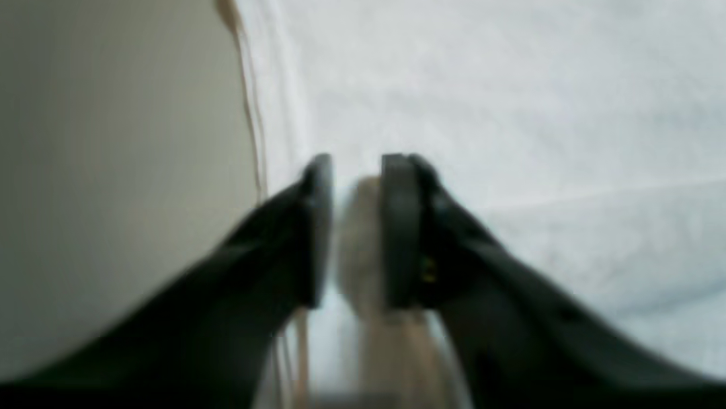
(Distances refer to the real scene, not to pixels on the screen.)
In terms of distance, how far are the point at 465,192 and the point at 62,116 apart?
0.674 ft

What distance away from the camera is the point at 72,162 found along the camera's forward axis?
17.8 cm

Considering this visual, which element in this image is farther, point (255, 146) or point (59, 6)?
point (59, 6)

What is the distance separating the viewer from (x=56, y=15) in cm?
21.1

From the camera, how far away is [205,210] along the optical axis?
0.498ft

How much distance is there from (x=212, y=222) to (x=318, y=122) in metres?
0.060

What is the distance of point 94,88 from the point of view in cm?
18.5

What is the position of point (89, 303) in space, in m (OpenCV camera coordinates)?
(-0.116, 0.042, 0.155)

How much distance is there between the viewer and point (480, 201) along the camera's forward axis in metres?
0.144

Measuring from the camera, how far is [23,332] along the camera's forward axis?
16.1 cm

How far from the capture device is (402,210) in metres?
0.096

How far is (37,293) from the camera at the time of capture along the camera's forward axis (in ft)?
0.539

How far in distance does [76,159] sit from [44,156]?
25 millimetres

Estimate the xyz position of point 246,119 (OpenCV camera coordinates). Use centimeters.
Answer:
(-5.0, -3.7, 15.6)

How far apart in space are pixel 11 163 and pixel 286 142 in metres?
0.161

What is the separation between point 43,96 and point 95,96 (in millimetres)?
41

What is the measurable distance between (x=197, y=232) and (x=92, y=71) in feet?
0.382

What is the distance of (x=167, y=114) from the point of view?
16.8cm

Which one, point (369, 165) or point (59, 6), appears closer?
point (369, 165)

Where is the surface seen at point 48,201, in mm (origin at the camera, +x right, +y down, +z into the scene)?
(-153, -2, 177)
